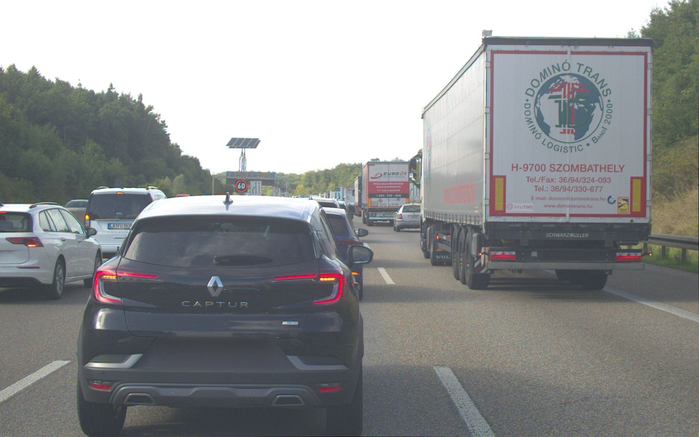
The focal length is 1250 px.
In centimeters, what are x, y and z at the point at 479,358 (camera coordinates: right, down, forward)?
(129, 141, 1222)

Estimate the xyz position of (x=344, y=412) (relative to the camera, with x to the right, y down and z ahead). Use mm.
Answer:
(-16, 1159, 7326)

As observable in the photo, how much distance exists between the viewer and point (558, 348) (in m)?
13.3

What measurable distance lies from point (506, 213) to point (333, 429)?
11087 millimetres

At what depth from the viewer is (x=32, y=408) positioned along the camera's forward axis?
363 inches

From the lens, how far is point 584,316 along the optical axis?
17.0 m

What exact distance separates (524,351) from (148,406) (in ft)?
21.2

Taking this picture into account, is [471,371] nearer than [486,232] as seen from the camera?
Yes

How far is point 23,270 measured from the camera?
18.0 m

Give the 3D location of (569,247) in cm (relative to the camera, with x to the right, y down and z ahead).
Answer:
(372, 56, 2084)

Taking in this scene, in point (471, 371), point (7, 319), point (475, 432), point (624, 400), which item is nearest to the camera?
point (475, 432)

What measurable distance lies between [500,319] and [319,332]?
9.57 metres

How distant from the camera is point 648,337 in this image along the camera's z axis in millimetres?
14422

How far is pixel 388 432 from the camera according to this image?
8.36 meters

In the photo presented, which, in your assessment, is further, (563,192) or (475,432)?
(563,192)

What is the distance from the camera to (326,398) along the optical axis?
7.26 meters

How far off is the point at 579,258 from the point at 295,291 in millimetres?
12369

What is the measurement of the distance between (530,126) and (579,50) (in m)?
1.35

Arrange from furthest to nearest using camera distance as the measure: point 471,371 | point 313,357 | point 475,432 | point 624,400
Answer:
point 471,371 > point 624,400 > point 475,432 > point 313,357

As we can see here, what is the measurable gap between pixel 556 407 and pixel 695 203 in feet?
126

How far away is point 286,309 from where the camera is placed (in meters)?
7.27

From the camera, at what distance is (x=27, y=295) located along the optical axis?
19715mm

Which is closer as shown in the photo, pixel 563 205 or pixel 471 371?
pixel 471 371
